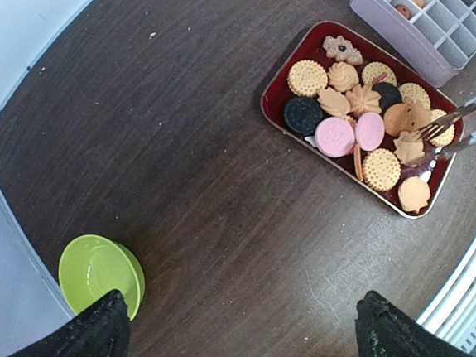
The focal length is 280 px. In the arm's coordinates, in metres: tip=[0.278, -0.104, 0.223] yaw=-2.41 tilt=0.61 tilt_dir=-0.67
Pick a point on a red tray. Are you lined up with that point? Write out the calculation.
Red tray: at (277, 94)
Going straight down, the gripper lands at: (264, 248)
Offset right in the image ≈ 0.017 m
Offset up in the image ≈ 0.177 m
Image right, in the arm's axes = (cos(yaw), sin(yaw)) = (cos(-2.41), sin(-2.41)) = (-0.744, -0.668)
Image up, in the arm's axes = (-sin(yaw), cos(yaw)) = (0.668, -0.744)
Move = offset right * image right + offset up * image up = 0.017 * (-0.744, -0.668) + 0.177 * (0.668, -0.744) = (0.106, -0.143) m
New position = tip + move = (0.278, -0.104) + (0.106, -0.143) = (0.384, -0.247) m
Distance to move = sqrt(0.106^2 + (-0.143)^2) = 0.178 m
Lined up (within 0.02 m)? 0.178 >= 0.02, so no
